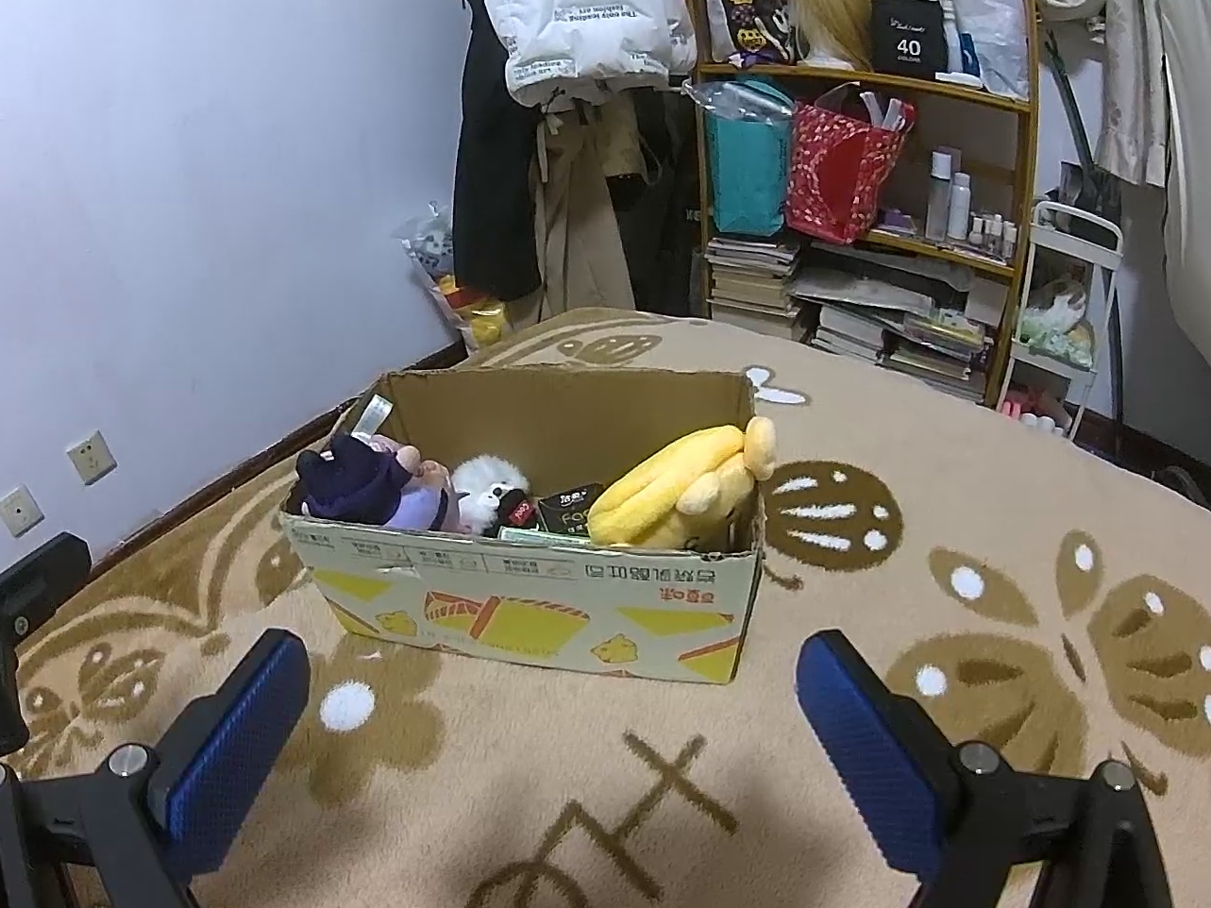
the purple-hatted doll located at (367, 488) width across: 42 millimeters
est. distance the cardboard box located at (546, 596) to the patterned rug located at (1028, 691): 297 millimeters
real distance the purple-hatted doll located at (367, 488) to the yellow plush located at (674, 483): 141 millimeters
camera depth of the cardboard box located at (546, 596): 270 millimeters
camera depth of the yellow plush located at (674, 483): 238 millimeters
